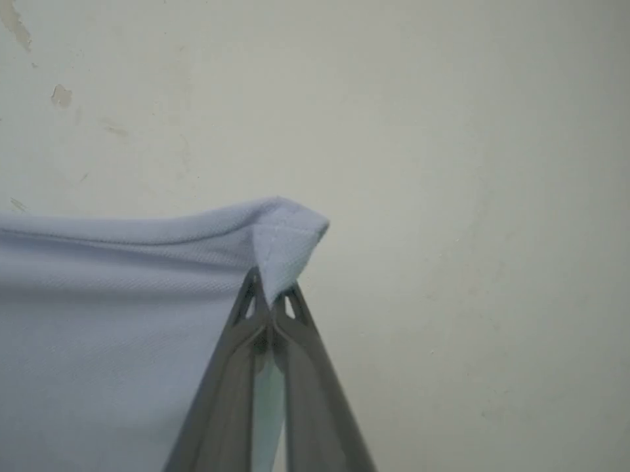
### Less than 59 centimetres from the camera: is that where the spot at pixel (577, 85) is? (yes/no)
Yes

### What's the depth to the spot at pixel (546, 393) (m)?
0.368

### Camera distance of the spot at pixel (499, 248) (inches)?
13.2

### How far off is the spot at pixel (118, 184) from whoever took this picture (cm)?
28.8

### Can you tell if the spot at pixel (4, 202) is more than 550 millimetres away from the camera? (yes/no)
No

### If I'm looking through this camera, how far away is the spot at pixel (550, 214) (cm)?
33.1

